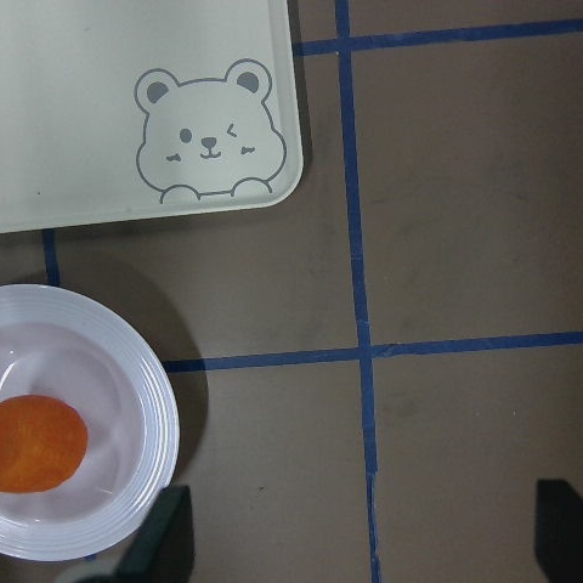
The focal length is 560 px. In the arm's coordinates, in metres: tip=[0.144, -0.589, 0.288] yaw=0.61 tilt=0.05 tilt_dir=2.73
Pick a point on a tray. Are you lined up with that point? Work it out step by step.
Tray: at (79, 112)
Where the gripper would land: (343, 336)
Offset right in the picture ≈ -0.199 m
Offset up in the picture ≈ 0.181 m
Picture right, in the arm's axes = (cos(yaw), sin(yaw)) = (cos(0.61), sin(0.61)) = (0.820, 0.573)
Picture up, in the arm's axes = (-sin(yaw), cos(yaw)) = (-0.573, 0.820)
Move = offset right × picture right + offset up × picture up = -0.199 × (0.820, 0.573) + 0.181 × (-0.573, 0.820) = (-0.267, 0.034) m
Goal = tip + move = (0.144, -0.589) + (-0.267, 0.034) = (-0.123, -0.555) m
Distance to move = √((-0.267)² + 0.034²) = 0.269 m
Lined up (within 0.02 m)? 0.269 ≥ 0.02, so no
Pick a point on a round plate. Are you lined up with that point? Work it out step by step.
Round plate: at (20, 339)
Where the gripper would land: (343, 336)
Offset right in the picture ≈ -0.255 m
Offset up in the picture ≈ 0.006 m
Picture right, in the arm's axes = (cos(yaw), sin(yaw)) = (cos(0.61), sin(0.61)) = (0.820, 0.573)
Picture up, in the arm's axes = (-sin(yaw), cos(yaw)) = (-0.573, 0.820)
Move = offset right × picture right + offset up × picture up = -0.255 × (0.820, 0.573) + 0.006 × (-0.573, 0.820) = (-0.213, -0.141) m
Goal = tip + move = (0.144, -0.589) + (-0.213, -0.141) = (-0.069, -0.730) m
Distance to move = √((-0.213)² + (-0.141)²) = 0.255 m
Lined up (within 0.02 m)? 0.255 ≥ 0.02, so no
